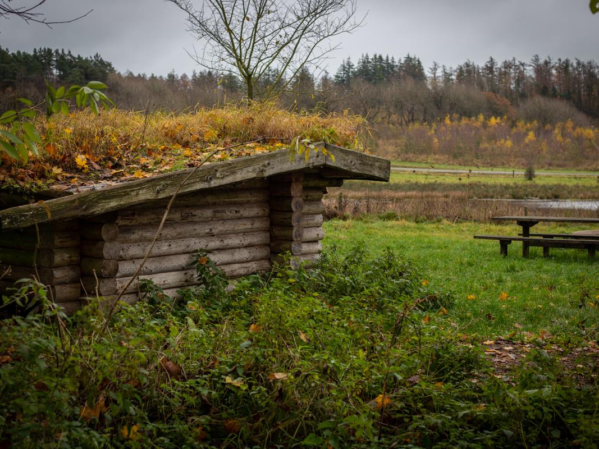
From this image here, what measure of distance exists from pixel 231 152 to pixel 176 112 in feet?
7.10

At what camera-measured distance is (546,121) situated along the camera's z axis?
78.2 m

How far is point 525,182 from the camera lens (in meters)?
38.1

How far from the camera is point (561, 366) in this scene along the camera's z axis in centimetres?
471

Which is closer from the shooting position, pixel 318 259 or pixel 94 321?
pixel 94 321

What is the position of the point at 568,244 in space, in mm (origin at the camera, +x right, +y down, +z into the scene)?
(5818, 431, 12220)

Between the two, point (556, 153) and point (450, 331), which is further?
point (556, 153)

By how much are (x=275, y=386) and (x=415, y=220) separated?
16.6 metres

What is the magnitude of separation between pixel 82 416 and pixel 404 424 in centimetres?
207

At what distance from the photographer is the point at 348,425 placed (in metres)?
3.56

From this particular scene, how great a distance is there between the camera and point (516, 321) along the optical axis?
757 centimetres

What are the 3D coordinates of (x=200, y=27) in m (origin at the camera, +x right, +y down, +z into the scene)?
(-1.99, -3.97, 11.48)

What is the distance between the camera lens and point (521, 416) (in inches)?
141

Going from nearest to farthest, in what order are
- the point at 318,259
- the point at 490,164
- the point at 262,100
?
the point at 318,259
the point at 262,100
the point at 490,164

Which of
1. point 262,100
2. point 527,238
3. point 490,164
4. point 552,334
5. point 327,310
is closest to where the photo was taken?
point 327,310

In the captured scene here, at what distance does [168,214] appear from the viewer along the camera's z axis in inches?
264

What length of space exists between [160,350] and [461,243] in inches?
474

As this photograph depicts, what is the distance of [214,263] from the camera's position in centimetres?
704

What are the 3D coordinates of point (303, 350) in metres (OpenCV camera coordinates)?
(0.03, 0.92, 4.17)

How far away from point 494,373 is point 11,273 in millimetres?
5114

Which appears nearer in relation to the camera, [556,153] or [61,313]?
[61,313]

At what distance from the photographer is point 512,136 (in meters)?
69.0

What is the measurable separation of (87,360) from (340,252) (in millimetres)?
9181
